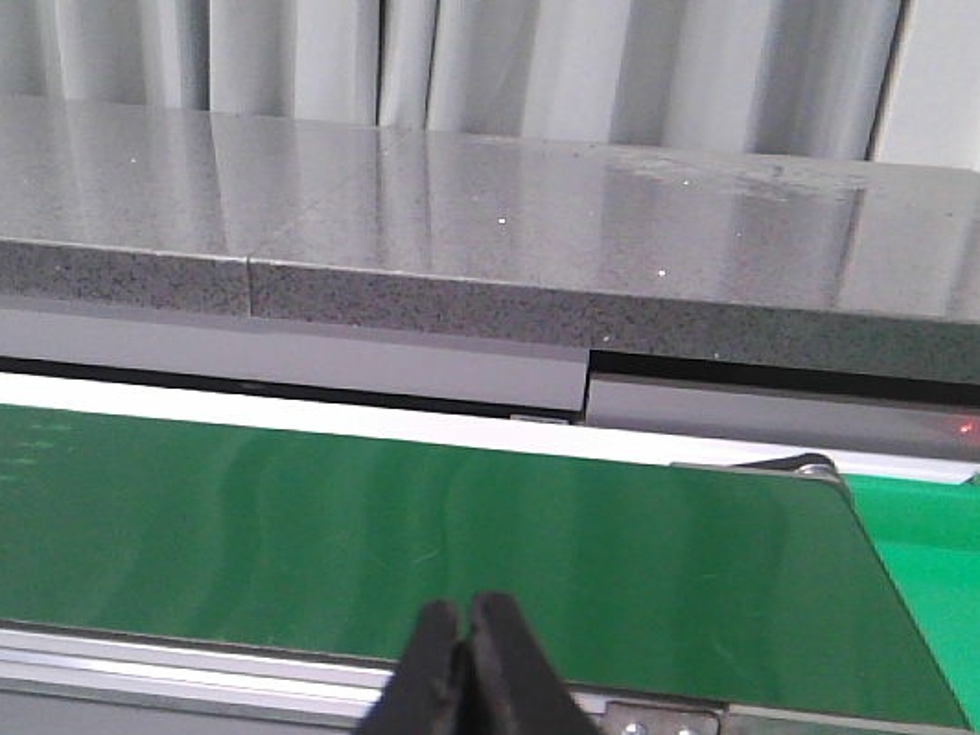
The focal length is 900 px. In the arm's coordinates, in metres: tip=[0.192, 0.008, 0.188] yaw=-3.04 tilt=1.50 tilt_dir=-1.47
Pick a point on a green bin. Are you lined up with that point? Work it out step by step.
Green bin: pixel (964, 570)
Going straight down, the gripper lands: below the picture
Error right in the picture ≈ 0.257 m
Error up in the picture ≈ 0.303 m
Picture right, in the arm's axes = (cos(yaw), sin(yaw)) = (cos(-3.04), sin(-3.04)) = (-0.995, -0.101)
Picture up, in the arm's axes = (-sin(yaw), cos(yaw)) = (0.101, -0.995)
Move = error right × picture right + error up × picture up = 0.257 × (-0.995, -0.101) + 0.303 × (0.101, -0.995) = (-0.225, -0.327) m
New position = tip + move = (0.192, 0.008) + (-0.225, -0.327) = (-0.033, -0.319) m
Length of the move = √((-0.225)² + (-0.327)²) = 0.397 m
Lined up (within 0.02 m)? 0.397 ≥ 0.02, so no
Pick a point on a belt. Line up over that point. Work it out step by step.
Belt: pixel (338, 535)
Going straight down, the gripper lands: below the picture
Error right in the picture ≈ -0.049 m
Error up in the picture ≈ 0.202 m
Picture right, in the arm's axes = (cos(yaw), sin(yaw)) = (cos(-3.04), sin(-3.04)) = (-0.995, -0.101)
Picture up, in the arm's axes = (-sin(yaw), cos(yaw)) = (0.101, -0.995)
Move = error right × picture right + error up × picture up = -0.049 × (-0.995, -0.101) + 0.202 × (0.101, -0.995) = (0.069, -0.196) m
New position = tip + move = (0.192, 0.008) + (0.069, -0.196) = (0.261, -0.188) m
Length of the move = √(0.069² + (-0.196)²) = 0.208 m
Lined up before moving (within 0.02 m)? 0.208 ≥ 0.02, so no
